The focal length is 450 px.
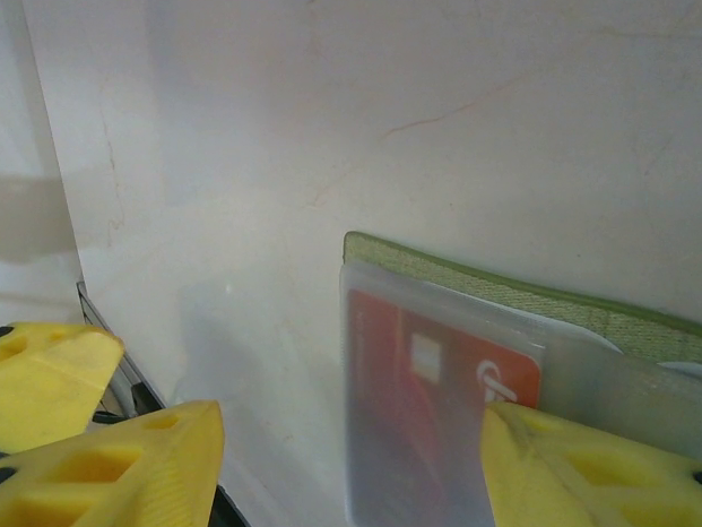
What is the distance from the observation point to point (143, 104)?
0.23 m

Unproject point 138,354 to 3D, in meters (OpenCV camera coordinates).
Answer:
(-0.191, 0.082, 0.396)

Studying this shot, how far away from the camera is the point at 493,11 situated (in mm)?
85

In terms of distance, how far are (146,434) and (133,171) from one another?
0.782 ft

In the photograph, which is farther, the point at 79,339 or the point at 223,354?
the point at 223,354

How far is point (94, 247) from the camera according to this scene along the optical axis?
0.42 metres

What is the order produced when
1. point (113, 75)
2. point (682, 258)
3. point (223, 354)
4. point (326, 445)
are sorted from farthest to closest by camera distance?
point (113, 75), point (223, 354), point (326, 445), point (682, 258)

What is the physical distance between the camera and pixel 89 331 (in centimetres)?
14.9

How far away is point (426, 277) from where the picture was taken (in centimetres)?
10.5

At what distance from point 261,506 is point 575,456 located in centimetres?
22.6

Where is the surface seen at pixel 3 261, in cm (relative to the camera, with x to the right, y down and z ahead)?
(-38.6, -0.2, 48.6)

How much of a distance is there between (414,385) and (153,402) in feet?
1.15

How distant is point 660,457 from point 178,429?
0.257ft

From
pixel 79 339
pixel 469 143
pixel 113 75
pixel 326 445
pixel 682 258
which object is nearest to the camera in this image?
pixel 682 258

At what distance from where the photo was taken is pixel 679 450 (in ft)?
0.24

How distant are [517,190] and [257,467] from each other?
21.3 centimetres

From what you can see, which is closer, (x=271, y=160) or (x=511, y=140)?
(x=511, y=140)

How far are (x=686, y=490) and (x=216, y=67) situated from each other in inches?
7.02

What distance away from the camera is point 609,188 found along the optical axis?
0.08 m

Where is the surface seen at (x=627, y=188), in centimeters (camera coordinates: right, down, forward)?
(4.7, -1.3, 7.5)

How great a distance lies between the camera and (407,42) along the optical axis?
10.1cm

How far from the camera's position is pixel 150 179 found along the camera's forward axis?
0.830ft

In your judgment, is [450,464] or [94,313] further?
[94,313]
